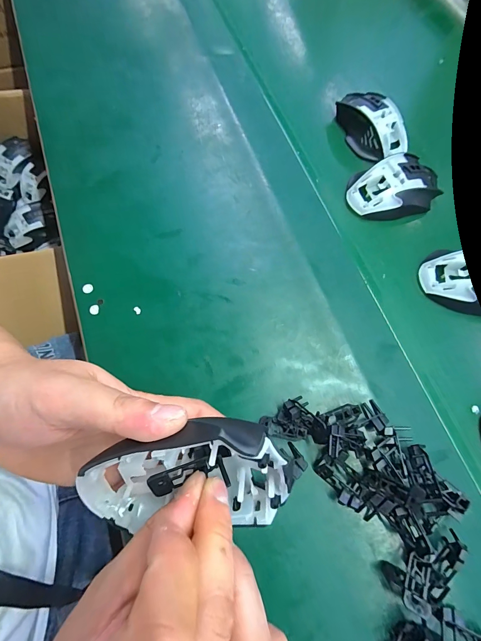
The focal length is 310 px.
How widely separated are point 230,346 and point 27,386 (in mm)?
185

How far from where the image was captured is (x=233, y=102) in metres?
0.421

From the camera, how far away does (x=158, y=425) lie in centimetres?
15.0

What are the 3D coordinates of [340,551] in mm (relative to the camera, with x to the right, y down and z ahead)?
(81, 188, 253)

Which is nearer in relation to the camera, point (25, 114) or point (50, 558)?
point (50, 558)

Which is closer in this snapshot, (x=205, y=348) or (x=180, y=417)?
(x=180, y=417)

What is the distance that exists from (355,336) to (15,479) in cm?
34.5

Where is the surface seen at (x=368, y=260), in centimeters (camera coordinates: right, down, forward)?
(14.5, -6.9, 35.2)

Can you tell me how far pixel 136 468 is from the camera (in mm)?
178

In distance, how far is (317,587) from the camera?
0.245 m

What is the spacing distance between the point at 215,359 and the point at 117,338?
0.101 metres

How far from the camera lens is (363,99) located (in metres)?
0.394

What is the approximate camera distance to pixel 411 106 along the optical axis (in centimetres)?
62.1

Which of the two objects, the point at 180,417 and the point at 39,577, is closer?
the point at 180,417

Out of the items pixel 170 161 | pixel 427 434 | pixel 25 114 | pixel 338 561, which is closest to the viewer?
pixel 338 561

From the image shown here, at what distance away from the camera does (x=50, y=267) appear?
0.485m

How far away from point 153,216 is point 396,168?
0.283 m

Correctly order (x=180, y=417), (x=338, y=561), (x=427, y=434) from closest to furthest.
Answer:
(x=180, y=417)
(x=338, y=561)
(x=427, y=434)

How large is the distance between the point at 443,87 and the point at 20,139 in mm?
828

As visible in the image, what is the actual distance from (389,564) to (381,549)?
0.036ft

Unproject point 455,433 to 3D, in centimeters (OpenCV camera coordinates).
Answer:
(20.4, 10.7, 29.4)

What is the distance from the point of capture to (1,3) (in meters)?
0.749

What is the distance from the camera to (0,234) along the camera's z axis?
574 millimetres
